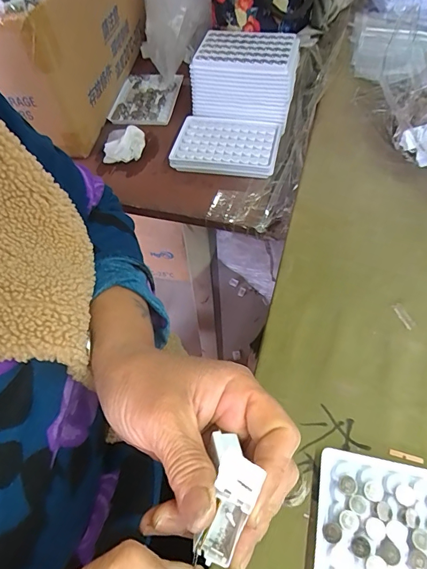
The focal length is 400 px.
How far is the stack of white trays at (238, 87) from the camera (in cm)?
53.2
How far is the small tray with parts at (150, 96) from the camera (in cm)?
60.4
